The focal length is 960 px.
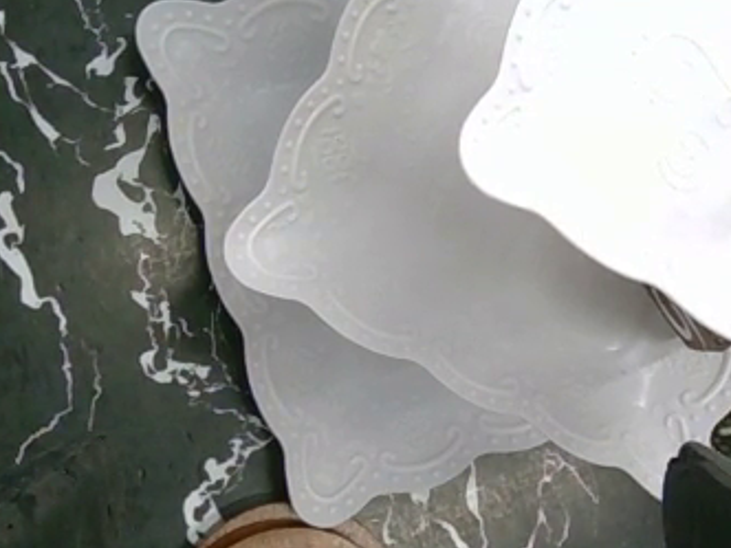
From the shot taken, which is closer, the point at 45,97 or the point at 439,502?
the point at 45,97

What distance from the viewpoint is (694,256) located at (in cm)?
21.5

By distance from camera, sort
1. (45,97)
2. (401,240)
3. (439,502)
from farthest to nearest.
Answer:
(439,502), (45,97), (401,240)

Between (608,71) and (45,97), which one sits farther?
(45,97)

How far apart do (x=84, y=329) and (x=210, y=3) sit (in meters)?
0.161

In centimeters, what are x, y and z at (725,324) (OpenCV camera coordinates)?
(8.2, 1.2, 21.2)

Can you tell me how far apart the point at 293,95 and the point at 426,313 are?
169mm

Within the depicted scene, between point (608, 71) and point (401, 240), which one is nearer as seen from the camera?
point (608, 71)

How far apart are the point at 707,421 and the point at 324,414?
6.77 inches

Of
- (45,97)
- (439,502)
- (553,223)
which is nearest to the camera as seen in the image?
(553,223)

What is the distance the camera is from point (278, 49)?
17.69 inches

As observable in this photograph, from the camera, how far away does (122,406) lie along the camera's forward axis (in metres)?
0.431

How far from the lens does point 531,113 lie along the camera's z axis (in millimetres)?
205

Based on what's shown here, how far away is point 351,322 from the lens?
312 mm

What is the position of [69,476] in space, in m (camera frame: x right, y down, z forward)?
(-0.039, 0.027, 0.127)

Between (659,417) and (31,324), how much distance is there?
269mm

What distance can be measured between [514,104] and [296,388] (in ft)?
0.833

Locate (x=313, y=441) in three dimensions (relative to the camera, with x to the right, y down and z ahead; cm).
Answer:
(-2.3, 7.7, 43.3)

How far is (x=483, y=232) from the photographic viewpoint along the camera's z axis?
0.338 meters

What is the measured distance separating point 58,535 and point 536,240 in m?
0.247

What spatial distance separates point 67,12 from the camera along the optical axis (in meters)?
0.441

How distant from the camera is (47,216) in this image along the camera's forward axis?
16.94 inches

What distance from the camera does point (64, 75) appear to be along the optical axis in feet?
1.437
